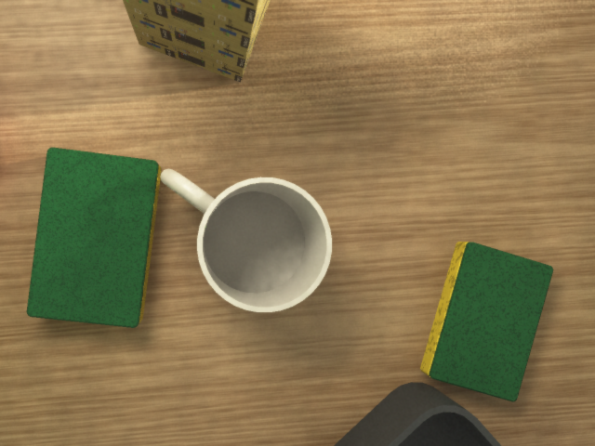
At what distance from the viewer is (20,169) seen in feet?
1.635

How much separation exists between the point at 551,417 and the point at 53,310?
14.11 inches

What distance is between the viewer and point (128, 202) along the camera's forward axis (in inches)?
18.58

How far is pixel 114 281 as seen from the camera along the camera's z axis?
47.0 cm

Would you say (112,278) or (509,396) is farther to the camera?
(509,396)

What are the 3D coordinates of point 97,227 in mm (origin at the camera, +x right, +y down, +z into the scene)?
(-128, 3, 469)

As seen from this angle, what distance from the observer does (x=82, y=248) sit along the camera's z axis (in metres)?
0.468

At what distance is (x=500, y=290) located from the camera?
0.509m

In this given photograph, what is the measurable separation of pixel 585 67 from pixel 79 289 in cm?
39.1

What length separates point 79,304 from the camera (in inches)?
18.41

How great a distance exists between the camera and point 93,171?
1.540 ft

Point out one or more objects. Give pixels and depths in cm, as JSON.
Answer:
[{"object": "sponge", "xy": [94, 238], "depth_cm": 46.9}, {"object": "mug", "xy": [258, 241], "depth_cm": 51.3}]

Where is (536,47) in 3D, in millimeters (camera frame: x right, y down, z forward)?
(174, -128, 543)

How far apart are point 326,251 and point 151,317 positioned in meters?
0.154

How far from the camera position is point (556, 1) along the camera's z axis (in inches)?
21.47

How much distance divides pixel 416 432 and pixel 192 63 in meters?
0.303

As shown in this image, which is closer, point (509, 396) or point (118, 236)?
point (118, 236)
